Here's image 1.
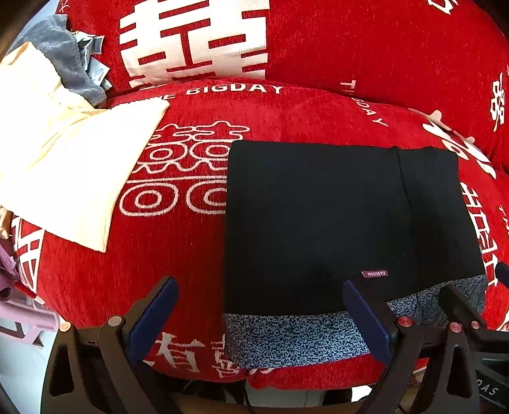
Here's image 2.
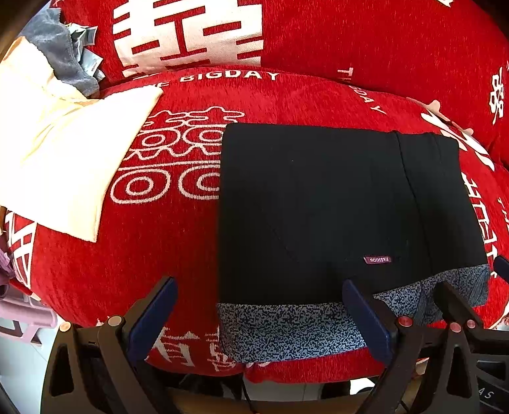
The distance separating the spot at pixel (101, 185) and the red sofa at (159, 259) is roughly 5 inches.
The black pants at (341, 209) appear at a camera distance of 5 inches.
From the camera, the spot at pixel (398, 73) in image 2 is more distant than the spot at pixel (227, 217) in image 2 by 6 inches.
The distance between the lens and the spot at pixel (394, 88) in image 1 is 13 inches.
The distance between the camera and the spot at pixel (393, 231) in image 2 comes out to 5 inches.
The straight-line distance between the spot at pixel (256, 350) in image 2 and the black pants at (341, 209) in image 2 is 4 inches.
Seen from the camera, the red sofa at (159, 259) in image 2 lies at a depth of 7 inches.
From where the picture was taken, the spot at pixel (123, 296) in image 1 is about 7 inches away.
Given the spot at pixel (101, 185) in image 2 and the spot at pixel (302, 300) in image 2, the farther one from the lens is the spot at pixel (101, 185) in image 2.
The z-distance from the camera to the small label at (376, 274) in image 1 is 5 inches.
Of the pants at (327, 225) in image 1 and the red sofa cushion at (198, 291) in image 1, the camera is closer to the pants.
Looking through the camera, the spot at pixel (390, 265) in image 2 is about 4 inches away.
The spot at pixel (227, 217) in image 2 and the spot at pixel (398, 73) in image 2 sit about 19 inches from each other.
